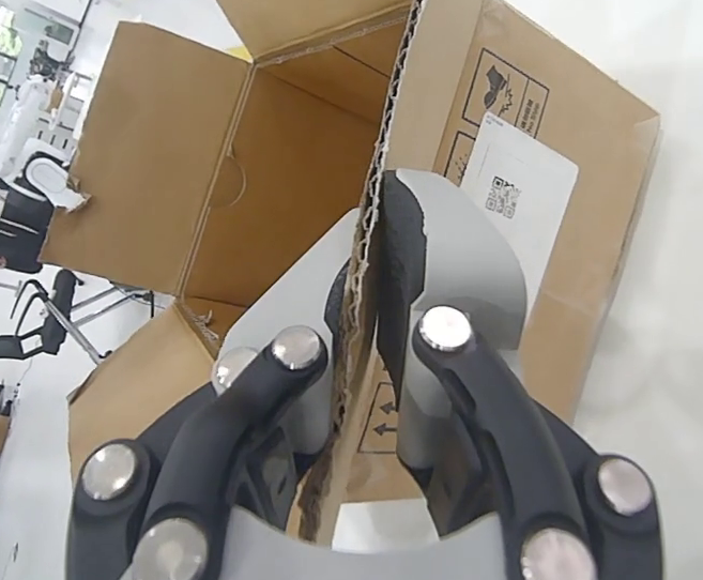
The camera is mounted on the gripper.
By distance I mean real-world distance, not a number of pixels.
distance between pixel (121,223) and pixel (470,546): 38.9 cm.
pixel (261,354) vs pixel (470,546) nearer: Pixel (470,546).
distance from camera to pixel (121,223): 39.3 cm.
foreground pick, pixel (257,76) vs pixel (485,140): Pixel (485,140).
